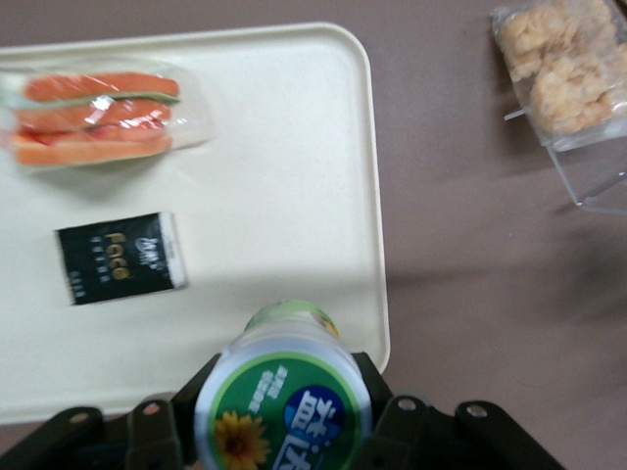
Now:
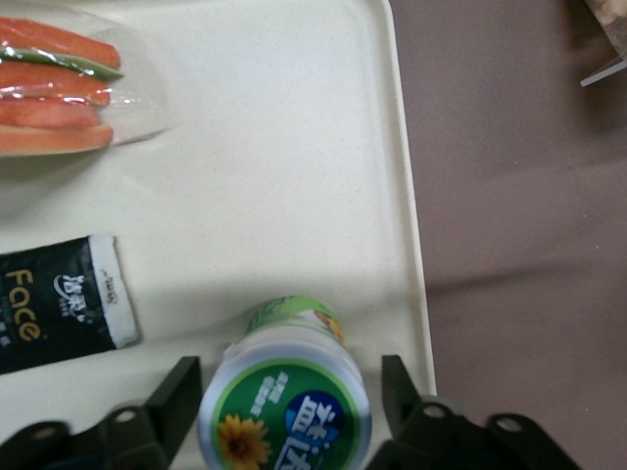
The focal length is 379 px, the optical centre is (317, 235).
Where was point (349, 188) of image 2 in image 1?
[335, 186]
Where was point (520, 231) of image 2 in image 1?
[456, 221]
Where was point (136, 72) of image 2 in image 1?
[190, 99]
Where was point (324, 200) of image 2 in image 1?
[318, 193]
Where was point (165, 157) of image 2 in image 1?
[207, 159]
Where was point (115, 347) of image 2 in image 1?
[173, 287]
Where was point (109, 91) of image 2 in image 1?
[171, 113]
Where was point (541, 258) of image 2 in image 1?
[469, 241]
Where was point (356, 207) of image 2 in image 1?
[339, 199]
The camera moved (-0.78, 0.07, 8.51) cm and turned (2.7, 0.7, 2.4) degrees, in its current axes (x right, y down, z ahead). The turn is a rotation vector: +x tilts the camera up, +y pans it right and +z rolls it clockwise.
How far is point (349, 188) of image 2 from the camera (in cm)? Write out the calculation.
In image 1: (335, 186)
Lens distortion: small
Corrected for the turn = (335, 186) rotated by (-2.7, -0.7, -2.4) degrees = (329, 203)
Shift in x = 329 - 349 = -20 px
Pixels from centre = 329 - 317 = 12 px
Depth = (focal length · move right - pixels from centre · move ahead) / shift = (379 · (-0.78) - 12 · 8.51) / (-20) = (-295.62 - 102.12) / (-20) = -397.74 / (-20) = 19.9 cm
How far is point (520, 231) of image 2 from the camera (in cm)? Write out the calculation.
In image 1: (456, 221)
Lens distortion: small
Corrected for the turn = (456, 221) rotated by (-2.7, -0.7, -2.4) degrees = (450, 233)
Shift in x = 450 - 520 = -70 px
Pixels from centre = 450 - 317 = 133 px
Depth = (focal length · move right - pixels from centre · move ahead) / shift = (379 · (-0.78) - 133 · 8.51) / (-70) = (-295.62 - 1131.83) / (-70) = -1427.45 / (-70) = 20.4 cm
